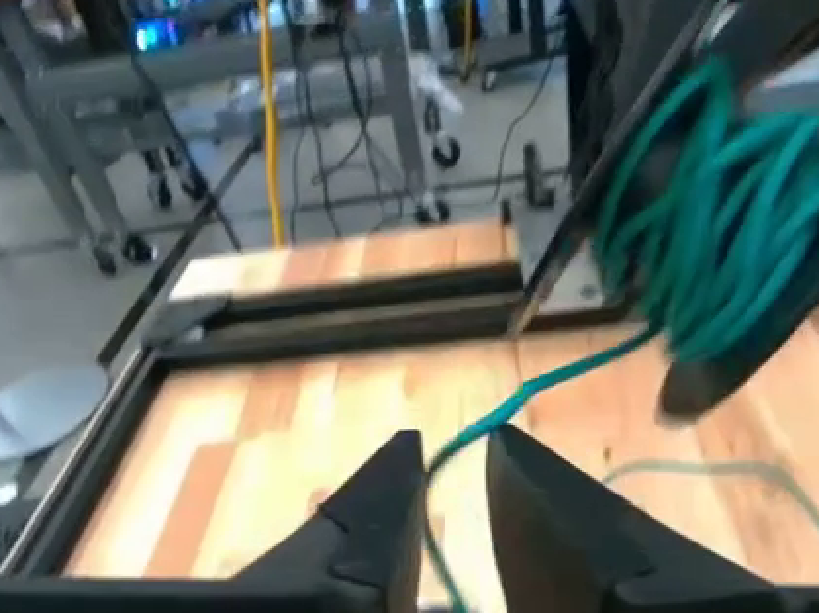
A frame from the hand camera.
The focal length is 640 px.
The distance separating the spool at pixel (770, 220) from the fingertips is 0.068 meters.
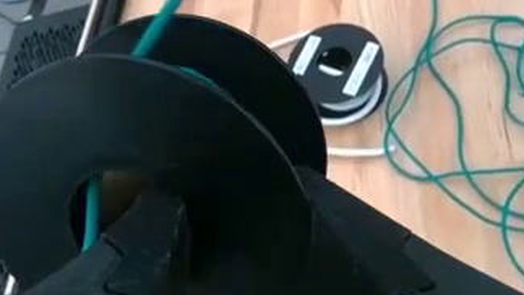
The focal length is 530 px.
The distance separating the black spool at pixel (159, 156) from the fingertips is 0.028 meters.
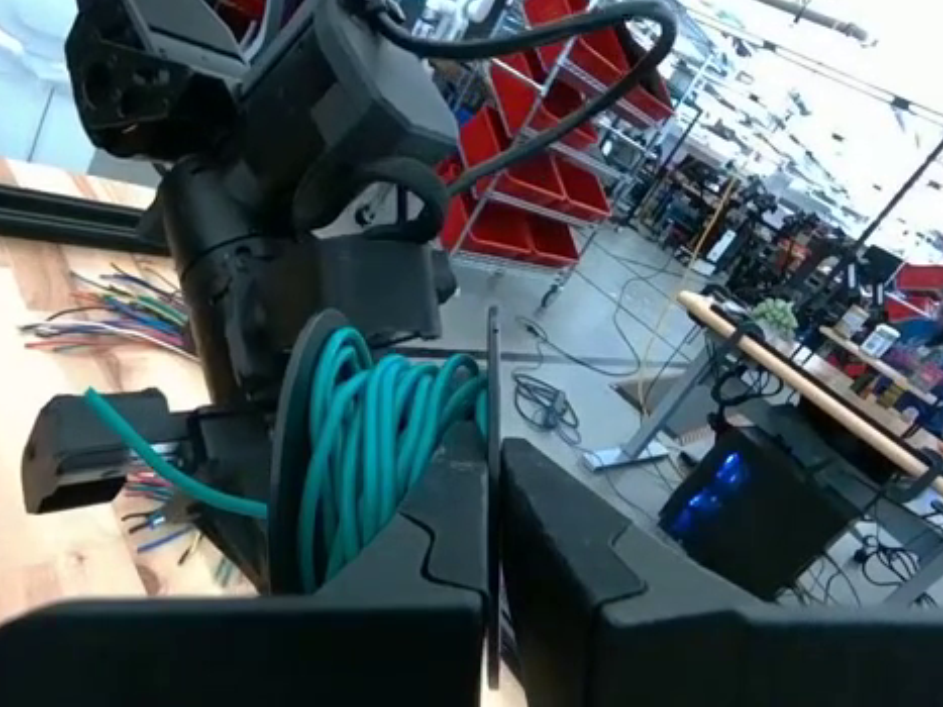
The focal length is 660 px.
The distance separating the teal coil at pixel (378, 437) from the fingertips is 0.020 meters.
